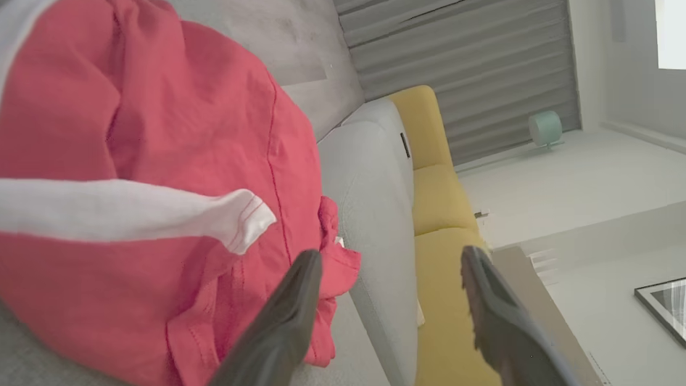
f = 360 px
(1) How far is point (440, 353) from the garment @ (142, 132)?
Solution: about 41.0 in
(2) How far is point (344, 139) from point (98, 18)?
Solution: about 44.6 in
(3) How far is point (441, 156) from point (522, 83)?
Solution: about 54.3 in
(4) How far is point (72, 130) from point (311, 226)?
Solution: about 5.9 in
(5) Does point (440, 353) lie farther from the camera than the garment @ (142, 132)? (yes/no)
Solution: yes
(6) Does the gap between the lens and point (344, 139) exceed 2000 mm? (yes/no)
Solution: no
